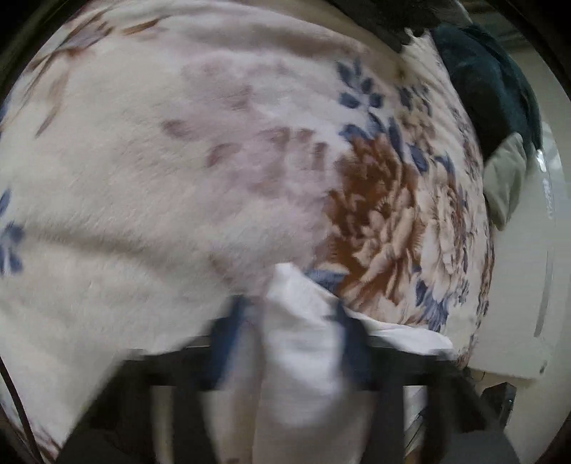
If you stretched a string from the surface at column 127, row 312 straight to the white pants @ column 296, row 357, how long would it be (m)?
Answer:
0.078 m
Guess how far the white pants @ column 296, row 357 is from the lens. (in m)
Answer:
0.090 m
Relative to the camera, is the surface at column 434, row 83 nearer than the floral blanket @ column 178, row 178?
Answer:
no
From where the camera is, is the surface at column 264, row 364 the more distant one compared to the surface at column 420, row 106?
Answer:
no
Q: distance between the floral blanket @ column 178, row 178 and the surface at column 206, row 351 (m)?
Answer:
0.070 m
Guess how far the surface at column 206, row 351 is from the lens. (in m)
Answer:
0.067 m
How much distance separates the camera from the surface at column 354, row 297 (m)?
Answer:
0.137 m
Would the surface at column 127, row 312 be farther from the viewpoint than the surface at column 428, row 374?
Answer:
yes
